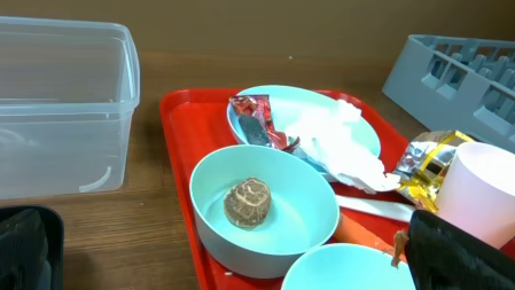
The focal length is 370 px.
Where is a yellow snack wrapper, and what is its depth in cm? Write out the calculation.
Position in the image: (428, 155)
Edges: (410, 200), (446, 131)
Apparent size = sqrt((446 - 410)**2 + (200 - 131)**2) = 78 px
Actual size ~ 7.7 cm
Distance from the camera = focal length * actual size / apparent size = 370 * 7.7 / 78 = 36.5 cm
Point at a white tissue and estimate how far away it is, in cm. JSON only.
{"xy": [328, 147], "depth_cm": 35.7}
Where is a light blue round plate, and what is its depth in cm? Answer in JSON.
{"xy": [286, 95], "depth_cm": 51.8}
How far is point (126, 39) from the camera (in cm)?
38.8
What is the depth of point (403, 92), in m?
0.59
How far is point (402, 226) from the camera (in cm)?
34.8
